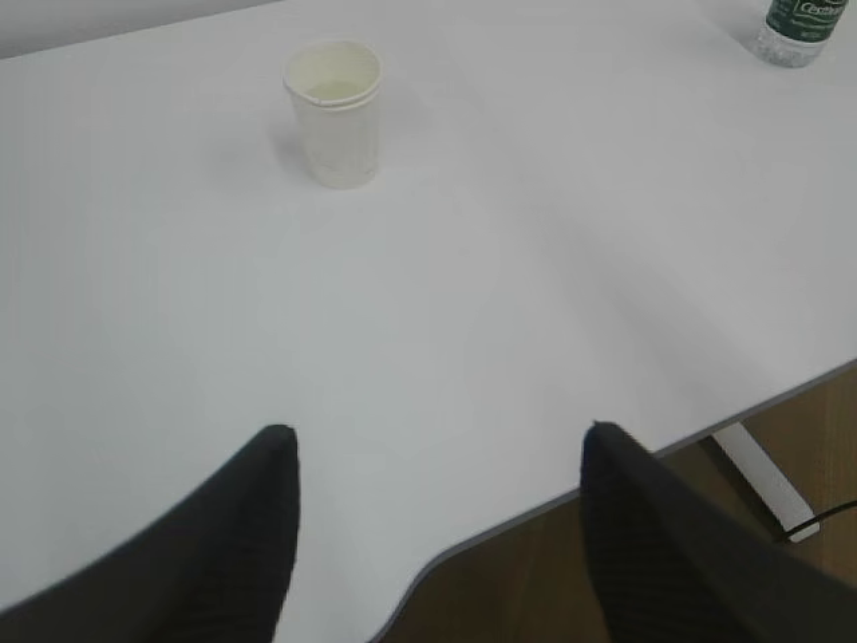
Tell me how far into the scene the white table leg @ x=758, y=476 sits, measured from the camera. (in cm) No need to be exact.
113 centimetres

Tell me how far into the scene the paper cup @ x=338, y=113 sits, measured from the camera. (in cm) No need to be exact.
44 centimetres

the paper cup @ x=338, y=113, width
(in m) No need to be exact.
0.06 metres

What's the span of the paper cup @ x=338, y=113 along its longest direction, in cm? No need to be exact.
10 centimetres

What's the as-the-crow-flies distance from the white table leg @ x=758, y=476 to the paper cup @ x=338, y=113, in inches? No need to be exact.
40 inches

